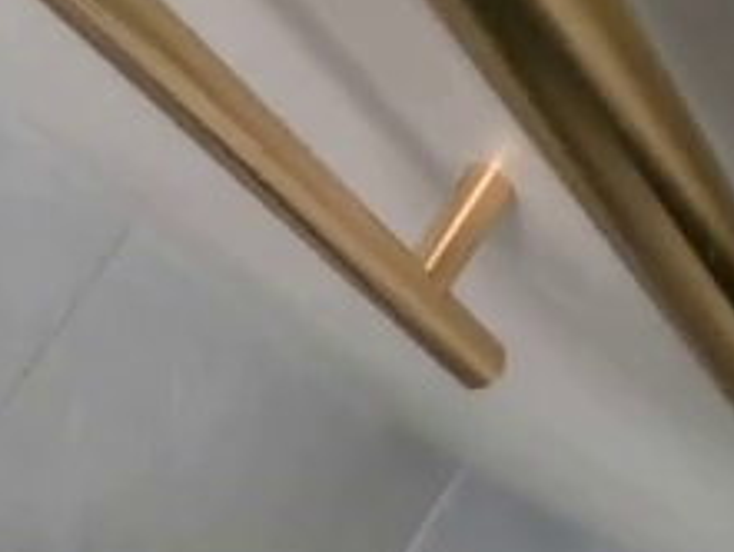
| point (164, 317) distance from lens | 0.615 meters |
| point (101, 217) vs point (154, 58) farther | point (101, 217) |
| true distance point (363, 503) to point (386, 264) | 0.608 meters |
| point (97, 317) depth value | 0.590 meters |
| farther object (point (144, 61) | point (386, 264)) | point (386, 264) |
